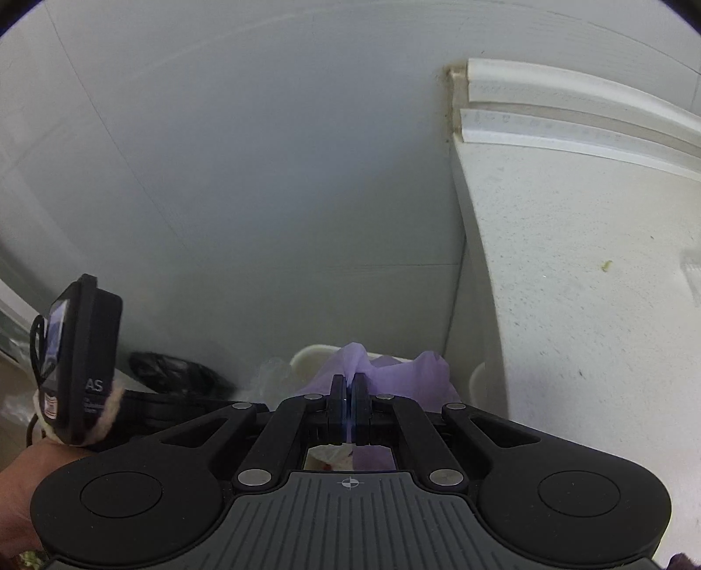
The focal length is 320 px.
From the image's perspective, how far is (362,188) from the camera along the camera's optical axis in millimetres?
265

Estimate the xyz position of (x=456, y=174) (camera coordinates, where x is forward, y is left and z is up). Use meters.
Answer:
(0.217, -0.076, 0.094)

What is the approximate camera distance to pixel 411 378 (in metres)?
0.13

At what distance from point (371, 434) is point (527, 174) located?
0.18m

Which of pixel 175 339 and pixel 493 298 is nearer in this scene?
pixel 493 298

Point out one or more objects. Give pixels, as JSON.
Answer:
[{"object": "bin", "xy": [307, 353]}]

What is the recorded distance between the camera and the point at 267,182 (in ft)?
0.87

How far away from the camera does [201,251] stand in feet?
1.15

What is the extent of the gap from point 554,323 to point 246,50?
0.24 metres

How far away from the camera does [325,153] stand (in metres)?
0.24

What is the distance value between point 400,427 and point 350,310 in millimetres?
352

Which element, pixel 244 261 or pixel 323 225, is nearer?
pixel 323 225

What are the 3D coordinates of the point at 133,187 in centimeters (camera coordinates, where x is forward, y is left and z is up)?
(26.5, 22.4, 12.0)

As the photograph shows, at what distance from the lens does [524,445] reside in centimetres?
6.1

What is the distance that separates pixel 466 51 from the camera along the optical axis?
0.15 meters

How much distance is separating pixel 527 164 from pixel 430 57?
9.6cm

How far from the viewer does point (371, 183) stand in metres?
0.26

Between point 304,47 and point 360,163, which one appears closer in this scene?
point 304,47
